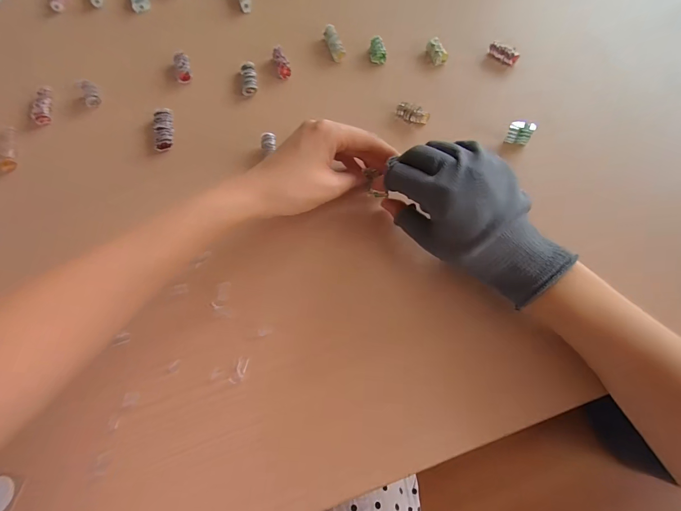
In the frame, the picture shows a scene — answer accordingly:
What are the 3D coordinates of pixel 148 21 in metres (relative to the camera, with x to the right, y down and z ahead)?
(-0.249, -0.302, 0.442)

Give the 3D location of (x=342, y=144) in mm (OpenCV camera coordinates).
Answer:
(2, -88, 269)

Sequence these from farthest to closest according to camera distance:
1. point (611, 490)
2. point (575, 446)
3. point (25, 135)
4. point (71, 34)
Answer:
point (575, 446) → point (611, 490) → point (71, 34) → point (25, 135)

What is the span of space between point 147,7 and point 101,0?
0.066 metres

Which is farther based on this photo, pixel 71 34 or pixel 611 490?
pixel 611 490

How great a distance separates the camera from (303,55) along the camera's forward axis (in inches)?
15.95

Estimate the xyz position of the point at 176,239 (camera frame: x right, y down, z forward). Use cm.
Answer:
(-10.6, -1.1, 22.2)

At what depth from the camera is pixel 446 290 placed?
11.43 inches

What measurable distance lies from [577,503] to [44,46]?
4.398 ft

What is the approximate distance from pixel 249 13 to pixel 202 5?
0.236ft

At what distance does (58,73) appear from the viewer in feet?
1.308

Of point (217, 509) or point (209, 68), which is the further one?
point (209, 68)

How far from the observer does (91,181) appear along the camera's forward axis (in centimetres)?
34.2

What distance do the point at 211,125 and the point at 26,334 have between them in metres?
0.265

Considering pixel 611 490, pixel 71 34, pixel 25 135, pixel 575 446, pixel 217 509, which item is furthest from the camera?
pixel 575 446

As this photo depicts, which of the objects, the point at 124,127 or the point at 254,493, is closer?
the point at 254,493

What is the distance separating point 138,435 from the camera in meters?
0.247

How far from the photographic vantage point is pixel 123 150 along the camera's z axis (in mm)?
356

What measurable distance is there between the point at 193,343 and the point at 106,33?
42.8 cm

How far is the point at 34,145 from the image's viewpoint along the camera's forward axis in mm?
358

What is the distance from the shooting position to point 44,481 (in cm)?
23.7

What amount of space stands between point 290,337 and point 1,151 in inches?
13.93

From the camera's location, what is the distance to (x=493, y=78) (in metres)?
0.388
